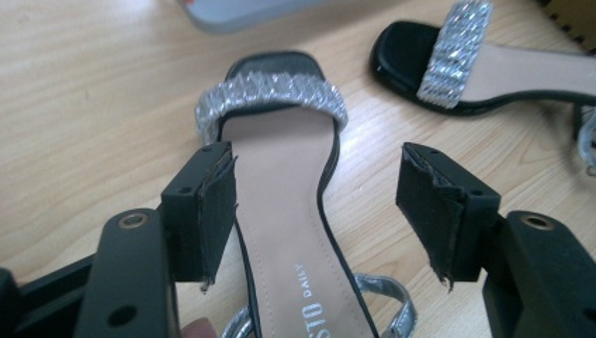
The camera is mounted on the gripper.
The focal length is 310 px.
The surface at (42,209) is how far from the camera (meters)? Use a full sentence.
In this image, the depth of the surface at (42,209) is roughly 0.179 meters.
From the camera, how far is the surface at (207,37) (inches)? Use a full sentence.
The range from the camera to the surface at (207,37) is 9.9 inches.
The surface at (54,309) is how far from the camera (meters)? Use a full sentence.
The range from the camera to the surface at (54,309) is 0.061 meters.
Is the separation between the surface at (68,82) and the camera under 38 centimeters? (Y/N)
Y
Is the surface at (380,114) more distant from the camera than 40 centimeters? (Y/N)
N
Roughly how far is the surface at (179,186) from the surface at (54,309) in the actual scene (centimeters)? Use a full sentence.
The surface at (179,186) and the surface at (54,309) sit about 3.4 centimeters from each other.
